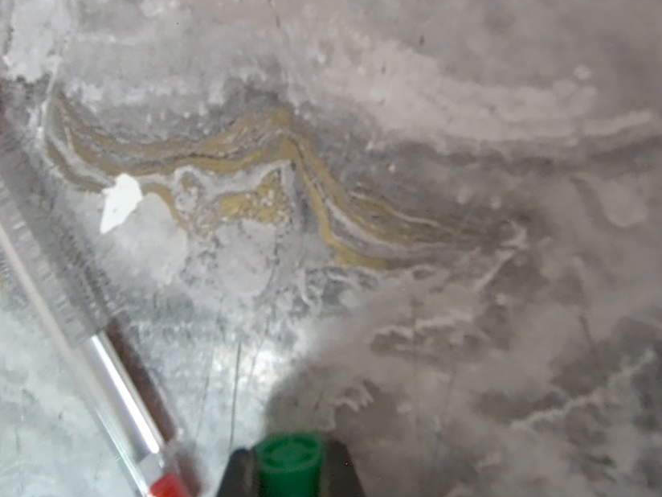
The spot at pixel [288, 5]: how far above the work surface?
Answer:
The spot at pixel [288, 5] is 0.0 centimetres above the work surface.
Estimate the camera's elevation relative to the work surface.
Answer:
The lens's height over the work surface is 8.4 centimetres.
